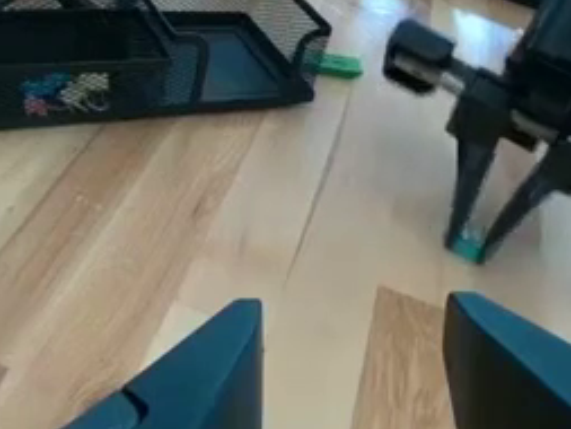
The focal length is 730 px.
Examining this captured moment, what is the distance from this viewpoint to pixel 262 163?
16.17 inches

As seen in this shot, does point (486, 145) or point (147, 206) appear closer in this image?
point (147, 206)

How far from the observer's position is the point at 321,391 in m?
0.307

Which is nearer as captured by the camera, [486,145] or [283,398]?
[283,398]

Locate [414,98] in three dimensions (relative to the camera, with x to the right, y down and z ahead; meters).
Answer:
(0.090, -0.081, 0.510)

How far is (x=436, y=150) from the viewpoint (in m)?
0.468

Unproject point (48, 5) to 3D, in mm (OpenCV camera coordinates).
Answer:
(-135, -119, 415)

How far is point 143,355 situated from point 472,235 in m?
0.205

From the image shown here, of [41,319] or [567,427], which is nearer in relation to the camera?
[567,427]

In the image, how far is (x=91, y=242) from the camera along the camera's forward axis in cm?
33.4

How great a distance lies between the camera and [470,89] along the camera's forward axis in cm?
39.2

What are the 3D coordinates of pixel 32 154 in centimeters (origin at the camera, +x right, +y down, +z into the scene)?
(-12.7, -3.0, 36.7)

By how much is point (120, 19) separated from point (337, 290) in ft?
0.683

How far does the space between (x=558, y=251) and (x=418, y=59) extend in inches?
5.48

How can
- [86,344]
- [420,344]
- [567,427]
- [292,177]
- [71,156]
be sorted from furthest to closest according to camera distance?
[292,177] > [71,156] > [420,344] > [86,344] > [567,427]

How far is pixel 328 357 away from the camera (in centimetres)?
32.1

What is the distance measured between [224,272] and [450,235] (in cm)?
13.1

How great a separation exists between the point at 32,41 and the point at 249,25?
0.154 metres

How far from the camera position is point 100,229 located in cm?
34.1

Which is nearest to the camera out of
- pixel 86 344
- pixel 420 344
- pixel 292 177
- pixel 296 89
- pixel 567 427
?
pixel 567 427

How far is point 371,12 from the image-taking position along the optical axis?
0.597 m

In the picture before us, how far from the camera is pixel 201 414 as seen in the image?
6.9 cm

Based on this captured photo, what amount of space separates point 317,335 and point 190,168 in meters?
0.119
